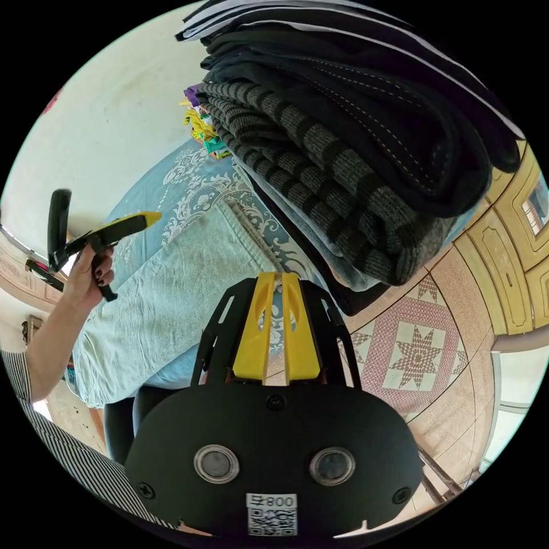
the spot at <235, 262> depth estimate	27.9cm
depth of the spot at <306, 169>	10.4cm
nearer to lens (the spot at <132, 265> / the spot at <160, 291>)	The spot at <160, 291>
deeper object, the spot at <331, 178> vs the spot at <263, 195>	The spot at <263, 195>
